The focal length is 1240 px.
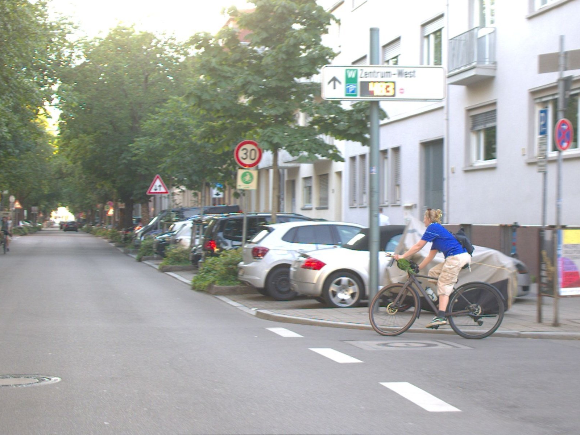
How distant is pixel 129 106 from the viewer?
2277 inches

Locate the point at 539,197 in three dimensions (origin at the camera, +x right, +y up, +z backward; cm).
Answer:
(526, 41, -2621)

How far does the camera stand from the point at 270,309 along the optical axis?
2118 cm

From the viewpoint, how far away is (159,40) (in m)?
70.4

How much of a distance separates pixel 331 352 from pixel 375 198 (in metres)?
27.8

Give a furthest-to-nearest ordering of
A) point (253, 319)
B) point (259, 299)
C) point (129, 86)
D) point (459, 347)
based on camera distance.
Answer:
point (129, 86) → point (259, 299) → point (253, 319) → point (459, 347)

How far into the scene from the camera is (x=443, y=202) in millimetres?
33851

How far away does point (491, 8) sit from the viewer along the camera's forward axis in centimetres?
3006

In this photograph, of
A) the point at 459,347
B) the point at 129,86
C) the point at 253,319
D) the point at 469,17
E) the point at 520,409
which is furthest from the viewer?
the point at 129,86

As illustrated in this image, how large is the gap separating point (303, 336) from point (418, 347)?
5.37ft

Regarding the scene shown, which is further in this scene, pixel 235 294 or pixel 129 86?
pixel 129 86

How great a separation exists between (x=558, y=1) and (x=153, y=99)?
3392cm

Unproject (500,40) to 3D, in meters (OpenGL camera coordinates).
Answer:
(4.93, 4.11, -29.16)

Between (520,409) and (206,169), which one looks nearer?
(520,409)

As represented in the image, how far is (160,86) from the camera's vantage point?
197 ft

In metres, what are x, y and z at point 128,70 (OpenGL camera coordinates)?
(-7.37, 6.67, -56.75)

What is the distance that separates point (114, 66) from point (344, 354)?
48.1 metres

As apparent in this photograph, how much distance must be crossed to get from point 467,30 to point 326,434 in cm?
2388

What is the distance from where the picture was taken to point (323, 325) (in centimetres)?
1734

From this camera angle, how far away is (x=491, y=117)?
97.7ft

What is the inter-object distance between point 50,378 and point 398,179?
28180 millimetres

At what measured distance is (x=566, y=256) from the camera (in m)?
15.9

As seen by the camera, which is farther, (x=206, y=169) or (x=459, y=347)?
(x=206, y=169)
